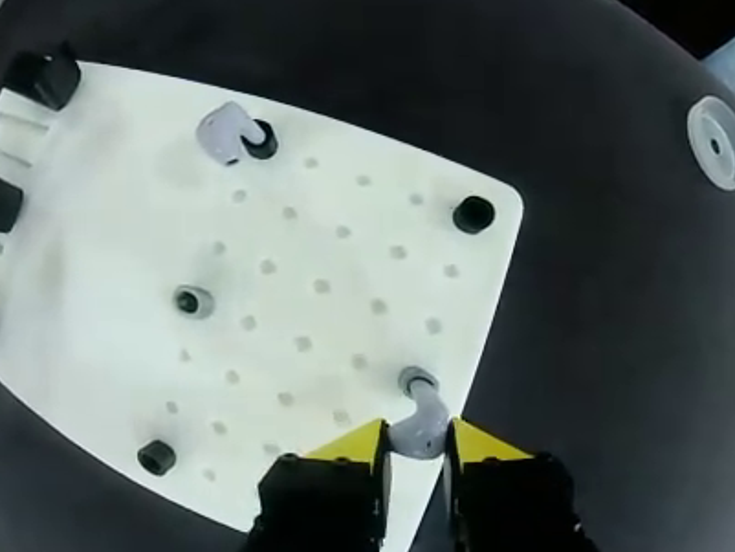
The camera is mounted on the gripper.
Can you estimate how far the surface at (219, 461) is from the surface at (631, 508)? Answer in a sentence. -> It comes to 19.0 cm.
Camera-to-surface at (171, 365) range? Tell me briefly. -> Looks like 12.5 cm.
depth from camera for the surface at (264, 182)
Answer in a sentence. -> It's 13.4 cm away.
How far from the surface at (264, 182) is the surface at (712, 367)? Tell me briefly. -> Somewhere around 23.6 cm.
